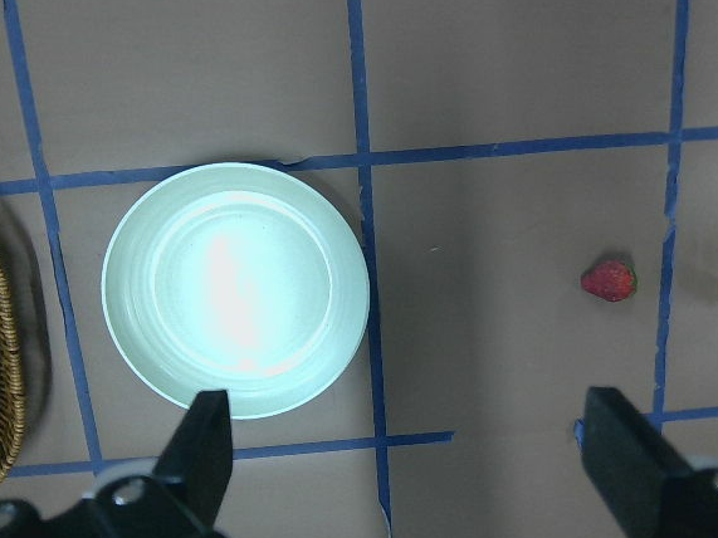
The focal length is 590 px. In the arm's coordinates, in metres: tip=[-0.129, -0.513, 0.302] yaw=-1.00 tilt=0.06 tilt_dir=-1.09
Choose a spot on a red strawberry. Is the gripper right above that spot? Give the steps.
Red strawberry: at (611, 282)
Going straight down, the gripper lands at: (362, 230)
Error right in the picture ≈ 0.187 m
Error up in the picture ≈ -0.039 m
Picture right, in the arm's axes = (cos(yaw), sin(yaw)) = (cos(-1.00), sin(-1.00)) = (0.540, -0.841)
Picture up, in the arm's axes = (-sin(yaw), cos(yaw)) = (0.841, 0.540)
Move = error right × picture right + error up × picture up = 0.187 × (0.540, -0.841) + (-0.039) × (0.841, 0.540) = (0.068, -0.178) m
New position = tip + move = (-0.129, -0.513) + (0.068, -0.178) = (-0.061, -0.691) m
Length of the move = √(0.068² + (-0.178)²) = 0.191 m
Lined up (within 0.02 m)? 0.191 ≥ 0.02, so no
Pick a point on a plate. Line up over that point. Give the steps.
Plate: at (237, 289)
Going straight down, the gripper lands at: (362, 230)
Error right in the picture ≈ -0.099 m
Error up in the picture ≈ -0.042 m
Picture right, in the arm's axes = (cos(yaw), sin(yaw)) = (cos(-1.00), sin(-1.00)) = (0.540, -0.841)
Picture up, in the arm's axes = (-sin(yaw), cos(yaw)) = (0.841, 0.540)
Move = error right × picture right + error up × picture up = -0.099 × (0.540, -0.841) + (-0.042) × (0.841, 0.540) = (-0.089, 0.061) m
New position = tip + move = (-0.129, -0.513) + (-0.089, 0.061) = (-0.218, -0.452) m
Length of the move = √((-0.089)² + 0.061²) = 0.108 m
Lined up before the move (within 0.02 m)? 0.108 ≥ 0.02, so no
